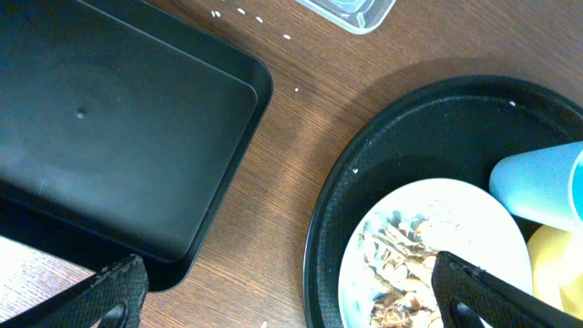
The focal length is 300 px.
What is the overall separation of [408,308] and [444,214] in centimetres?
9.2

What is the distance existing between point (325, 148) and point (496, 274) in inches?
8.16

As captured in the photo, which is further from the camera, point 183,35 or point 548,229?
point 548,229

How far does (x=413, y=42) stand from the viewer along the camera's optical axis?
0.948ft

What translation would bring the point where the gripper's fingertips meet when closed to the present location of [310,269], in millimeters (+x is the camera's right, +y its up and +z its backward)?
(16, -55, -155)

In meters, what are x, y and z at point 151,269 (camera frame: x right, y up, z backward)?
(-0.112, -0.083, -0.234)

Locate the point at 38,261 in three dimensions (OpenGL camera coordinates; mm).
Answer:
(-203, -77, -234)

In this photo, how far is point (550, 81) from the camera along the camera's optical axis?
31.2 cm

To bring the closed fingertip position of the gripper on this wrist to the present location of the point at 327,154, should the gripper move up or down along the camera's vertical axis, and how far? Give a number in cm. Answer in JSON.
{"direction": "up", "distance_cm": 4.3}

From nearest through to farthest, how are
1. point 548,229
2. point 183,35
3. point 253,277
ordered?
point 183,35 → point 253,277 → point 548,229

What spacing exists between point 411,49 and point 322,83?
97mm

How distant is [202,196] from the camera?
25.2cm

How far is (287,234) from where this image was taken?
264mm

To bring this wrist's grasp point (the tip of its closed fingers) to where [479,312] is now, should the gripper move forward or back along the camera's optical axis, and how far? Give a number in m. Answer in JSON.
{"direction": "back", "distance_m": 0.022}

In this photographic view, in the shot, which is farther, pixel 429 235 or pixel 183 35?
pixel 429 235

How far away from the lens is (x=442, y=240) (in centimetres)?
27.3

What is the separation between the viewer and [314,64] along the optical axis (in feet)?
0.895

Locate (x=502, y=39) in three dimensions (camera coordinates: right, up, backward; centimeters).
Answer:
(21.9, 13.0, -30.5)

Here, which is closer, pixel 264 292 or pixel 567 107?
pixel 264 292

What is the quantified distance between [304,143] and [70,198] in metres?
0.198

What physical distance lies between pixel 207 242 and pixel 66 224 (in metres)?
0.111

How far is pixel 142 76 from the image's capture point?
0.812 feet

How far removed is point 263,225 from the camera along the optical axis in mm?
261

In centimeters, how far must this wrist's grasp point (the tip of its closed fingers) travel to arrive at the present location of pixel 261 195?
16.8

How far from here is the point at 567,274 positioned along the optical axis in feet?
0.835

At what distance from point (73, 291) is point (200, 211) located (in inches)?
7.28

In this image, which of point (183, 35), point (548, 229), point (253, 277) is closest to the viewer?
point (183, 35)
